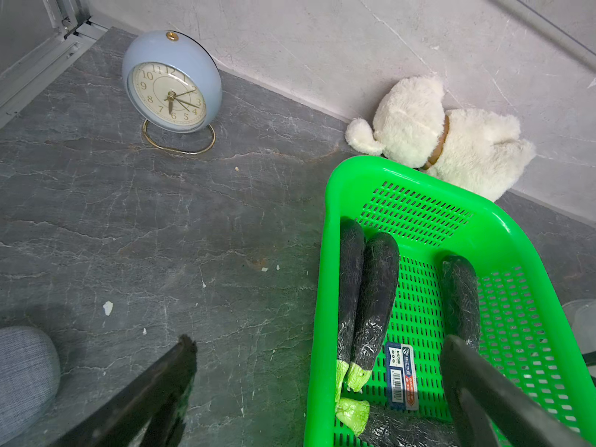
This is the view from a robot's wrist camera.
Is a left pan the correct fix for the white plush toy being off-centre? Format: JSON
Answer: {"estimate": "no"}
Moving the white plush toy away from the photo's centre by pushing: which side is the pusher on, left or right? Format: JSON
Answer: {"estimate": "left"}
